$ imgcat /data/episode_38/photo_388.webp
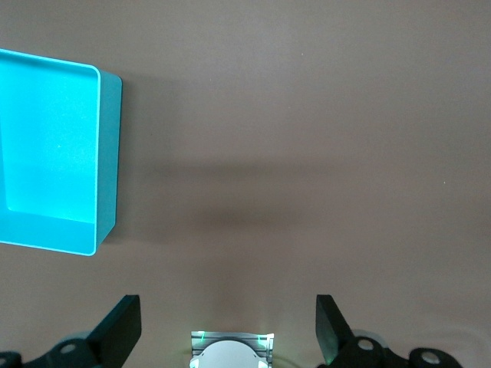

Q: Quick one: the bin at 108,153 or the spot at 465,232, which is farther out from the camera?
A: The spot at 465,232
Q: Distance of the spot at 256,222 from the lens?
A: 61.4 centimeters
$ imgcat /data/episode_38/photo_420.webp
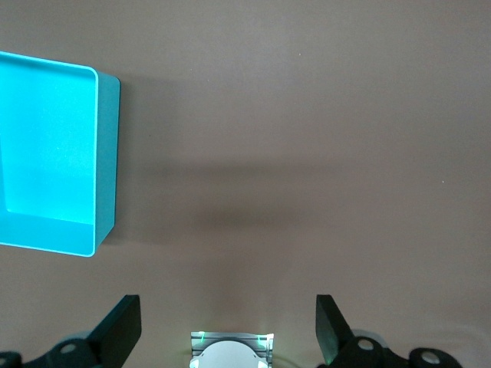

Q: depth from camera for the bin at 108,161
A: 53.3 centimeters
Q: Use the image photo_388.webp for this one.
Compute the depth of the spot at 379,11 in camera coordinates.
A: 49.1 centimeters
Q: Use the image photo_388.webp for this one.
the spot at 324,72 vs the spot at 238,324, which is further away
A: The spot at 238,324
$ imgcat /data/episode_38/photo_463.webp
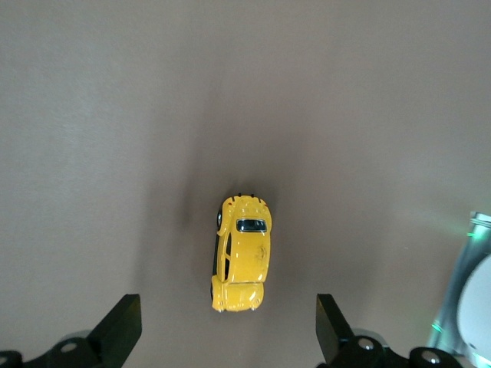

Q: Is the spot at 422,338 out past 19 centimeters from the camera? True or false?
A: True
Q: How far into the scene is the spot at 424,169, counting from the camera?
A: 33.2 centimeters
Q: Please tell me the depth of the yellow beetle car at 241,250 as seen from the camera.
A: 23.7 centimeters
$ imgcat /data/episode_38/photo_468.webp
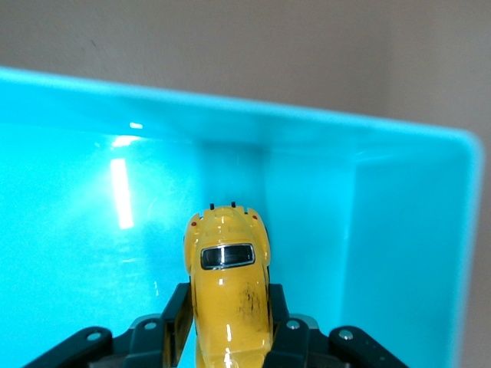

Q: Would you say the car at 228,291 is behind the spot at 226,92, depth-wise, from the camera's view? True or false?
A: False
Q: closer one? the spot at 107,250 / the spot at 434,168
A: The spot at 434,168
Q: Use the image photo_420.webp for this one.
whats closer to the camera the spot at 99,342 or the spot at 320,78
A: The spot at 99,342
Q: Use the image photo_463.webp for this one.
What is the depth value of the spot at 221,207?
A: 25.3 centimeters
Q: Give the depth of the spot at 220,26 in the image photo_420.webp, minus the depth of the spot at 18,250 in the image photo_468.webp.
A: 30.7 centimeters
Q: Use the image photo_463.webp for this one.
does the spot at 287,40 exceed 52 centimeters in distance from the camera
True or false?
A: False
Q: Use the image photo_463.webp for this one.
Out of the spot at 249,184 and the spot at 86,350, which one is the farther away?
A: The spot at 249,184
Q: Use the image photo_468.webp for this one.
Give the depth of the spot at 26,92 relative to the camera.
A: 12.4 centimeters
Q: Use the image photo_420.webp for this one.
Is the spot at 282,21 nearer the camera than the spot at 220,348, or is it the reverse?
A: The spot at 282,21
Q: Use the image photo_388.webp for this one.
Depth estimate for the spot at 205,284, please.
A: 66.3 centimeters
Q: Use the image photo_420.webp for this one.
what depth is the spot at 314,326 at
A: 69.9 centimeters
